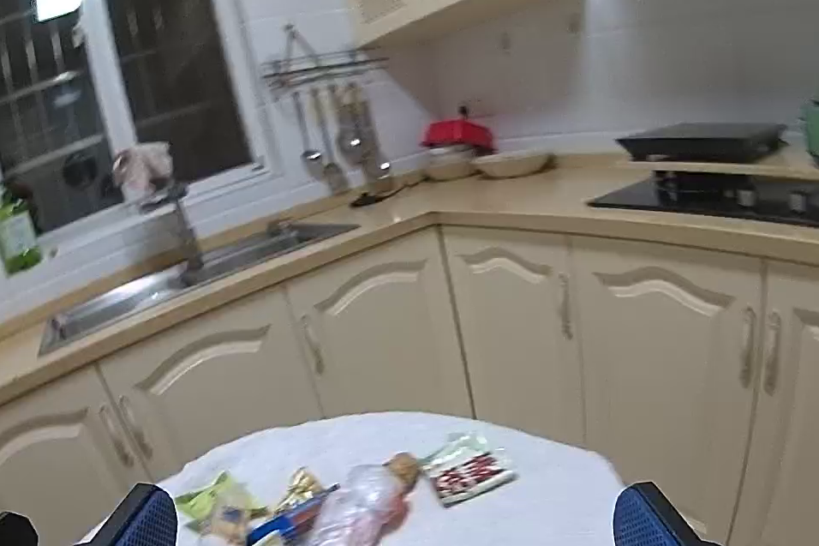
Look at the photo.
To set a sponge in the same half of the image as the green wrapper, should the robot put it in the left or right half? left
Suppose the green wrapper is dragged straight away from the red-and-white packet at (x=472, y=471). Which way does it move in the camera's view, right or left? left
